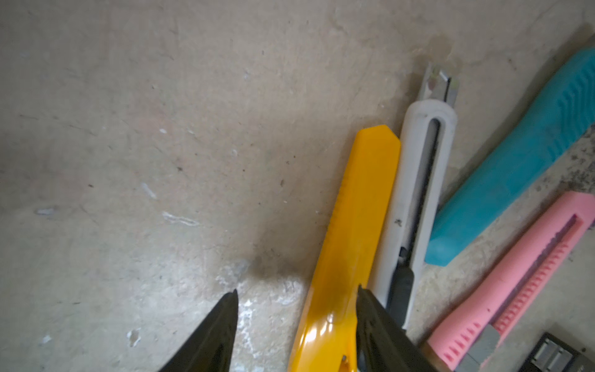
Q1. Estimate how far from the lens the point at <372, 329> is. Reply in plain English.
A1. The depth is 7.7 centimetres.

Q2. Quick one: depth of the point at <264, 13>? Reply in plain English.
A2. Somewhere near 9.8 centimetres.

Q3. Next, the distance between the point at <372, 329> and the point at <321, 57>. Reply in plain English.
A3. approx 11.4 centimetres

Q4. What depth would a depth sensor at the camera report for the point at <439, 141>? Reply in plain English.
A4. It's 11.0 centimetres away.

